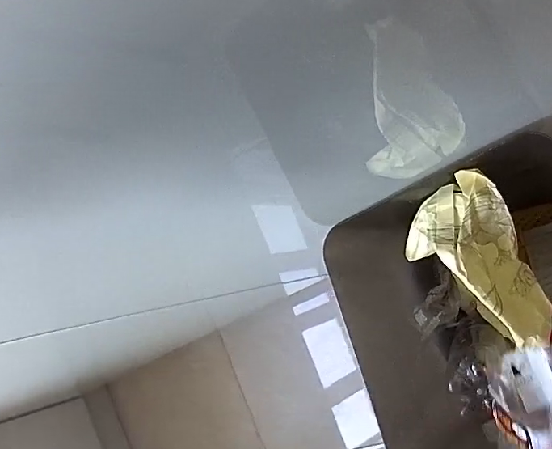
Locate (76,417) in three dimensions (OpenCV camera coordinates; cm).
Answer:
(-48.8, 44.8, 106.8)

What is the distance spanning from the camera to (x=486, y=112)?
24.9cm

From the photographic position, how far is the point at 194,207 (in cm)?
22.7

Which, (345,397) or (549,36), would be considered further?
(345,397)

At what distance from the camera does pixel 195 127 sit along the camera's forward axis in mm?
158

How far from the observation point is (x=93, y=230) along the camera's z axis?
0.200 m

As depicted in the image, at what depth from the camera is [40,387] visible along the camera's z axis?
63.4 centimetres

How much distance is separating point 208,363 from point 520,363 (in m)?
0.729

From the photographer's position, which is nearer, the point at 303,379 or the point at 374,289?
the point at 374,289

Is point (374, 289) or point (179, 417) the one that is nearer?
point (374, 289)

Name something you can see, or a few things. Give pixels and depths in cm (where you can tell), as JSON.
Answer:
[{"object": "grey square trash bin", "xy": [371, 291], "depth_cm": 40.2}, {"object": "clear plastic wrapper", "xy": [537, 400]}]

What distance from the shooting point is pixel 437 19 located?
0.468 ft

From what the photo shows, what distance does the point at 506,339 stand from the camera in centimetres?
34.1

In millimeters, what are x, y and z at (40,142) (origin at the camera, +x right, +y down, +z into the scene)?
(-63, -25, 124)

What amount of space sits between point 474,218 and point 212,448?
855 millimetres

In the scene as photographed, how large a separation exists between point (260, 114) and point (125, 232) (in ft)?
0.302

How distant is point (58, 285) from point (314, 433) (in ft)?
2.275

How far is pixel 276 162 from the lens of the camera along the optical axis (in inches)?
8.53
